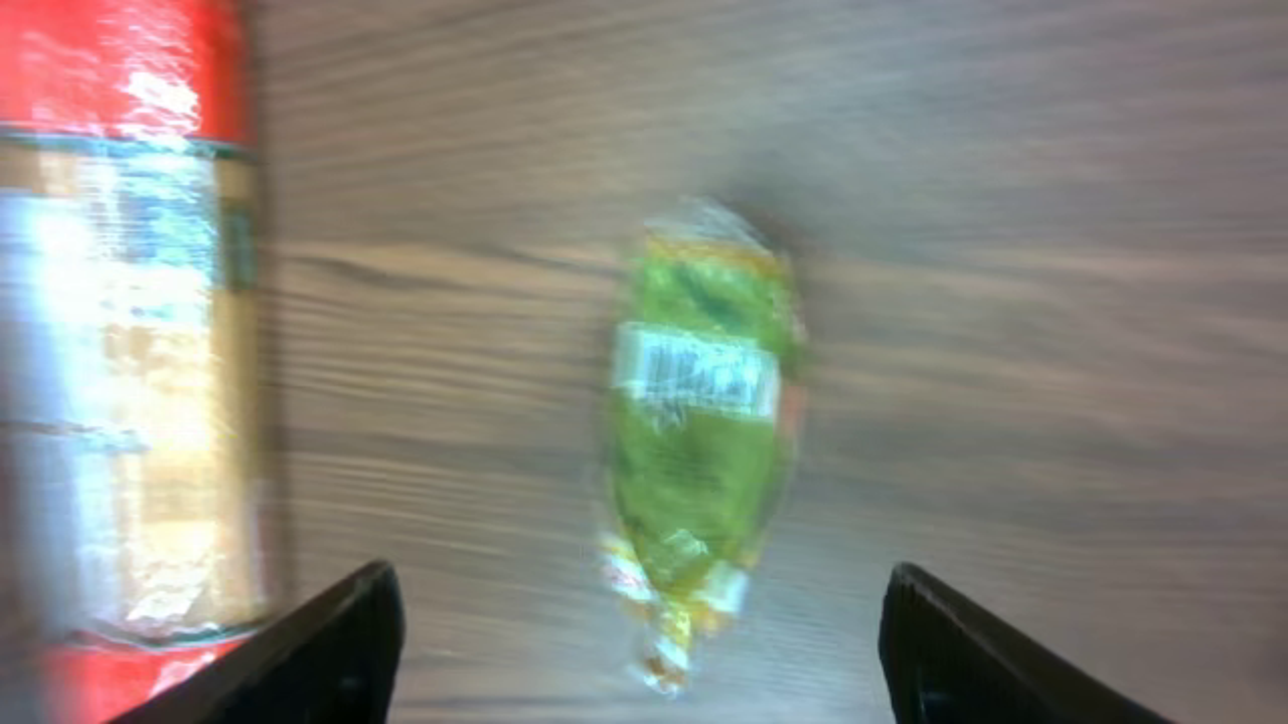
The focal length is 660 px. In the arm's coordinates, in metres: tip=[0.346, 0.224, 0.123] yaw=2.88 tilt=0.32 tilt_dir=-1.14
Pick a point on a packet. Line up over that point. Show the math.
Packet: at (705, 393)
Going straight down, the gripper lands at: (706, 430)
Gap right in the image ≈ -0.001 m
Gap up in the image ≈ 0.010 m
Image right, in the arm's axes = (cos(yaw), sin(yaw)) = (cos(2.88), sin(2.88)) = (-0.966, 0.259)
Image up, in the arm's axes = (-sin(yaw), cos(yaw)) = (-0.259, -0.966)
Move = gap right × image right + gap up × image up = -0.001 × (-0.966, 0.259) + 0.010 × (-0.259, -0.966) = (-0.002, -0.010) m
Goal = tip + move = (0.346, 0.224) + (-0.002, -0.010) = (0.344, 0.214) m
Length of the move = √((-0.002)² + (-0.010)²) = 0.010 m
Already lined up (within 0.02 m)? 0.010 < 0.02, so yes
